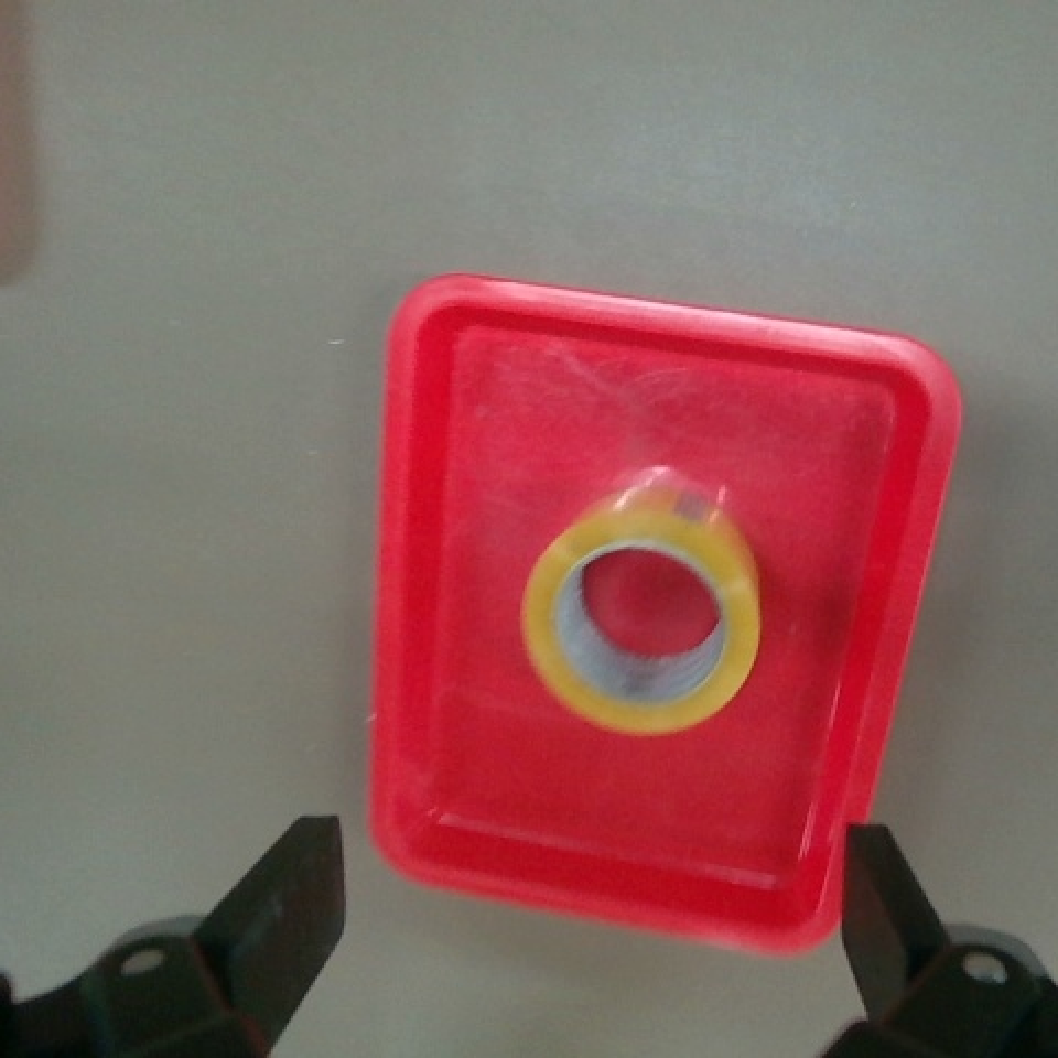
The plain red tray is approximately 0.26 metres in width.
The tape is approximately 0.11 metres in width.
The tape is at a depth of 0.42 metres.
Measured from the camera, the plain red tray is 0.42 metres away.
